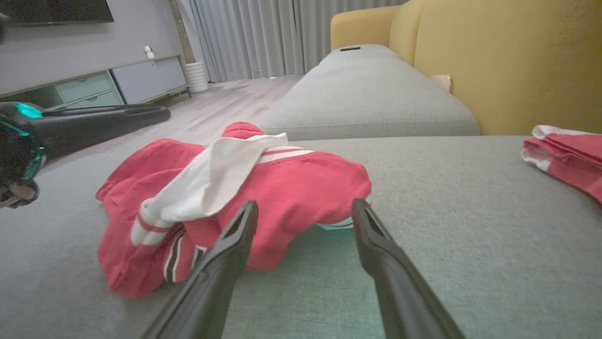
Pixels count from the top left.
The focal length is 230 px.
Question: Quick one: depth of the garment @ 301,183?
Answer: 6.3 inches

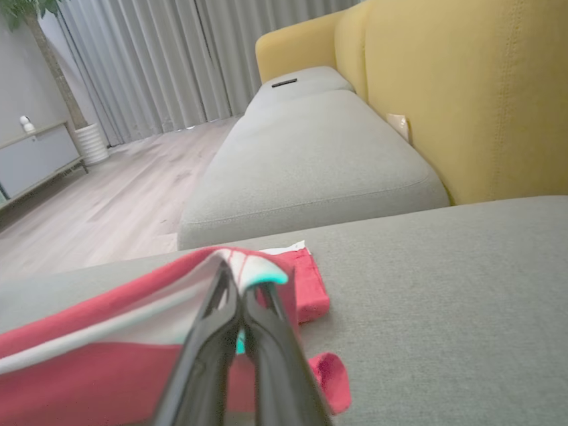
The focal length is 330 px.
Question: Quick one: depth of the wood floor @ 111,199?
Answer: 82.5 inches

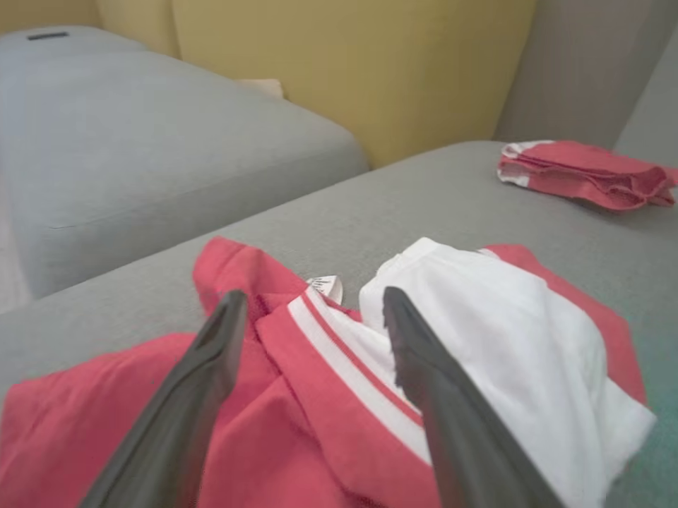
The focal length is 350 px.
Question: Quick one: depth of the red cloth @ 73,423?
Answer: 4.6 inches

